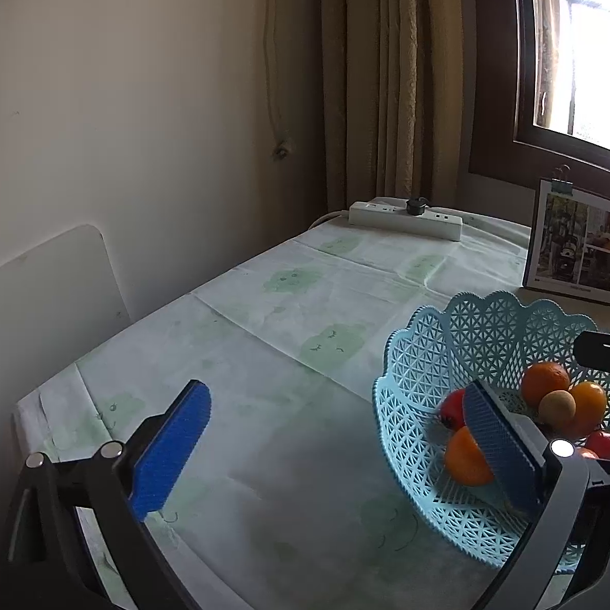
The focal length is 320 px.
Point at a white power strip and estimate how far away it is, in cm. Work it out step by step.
Pixel: (404, 214)
Endpoints: (349, 209), (461, 228)
Span in the image = √((461 - 349)² + (228 - 209)²) = 114 px
Real span ≈ 18.4 cm
Depth = focal length · real span / span in the image = 320 · 18.4 / 114 = 51.6 cm
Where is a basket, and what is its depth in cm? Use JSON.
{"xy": [420, 364], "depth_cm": 20.6}
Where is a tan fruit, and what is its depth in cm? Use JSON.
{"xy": [557, 406], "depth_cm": 15.5}
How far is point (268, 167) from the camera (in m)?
0.715
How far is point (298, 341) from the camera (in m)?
0.270
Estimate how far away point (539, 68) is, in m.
0.604
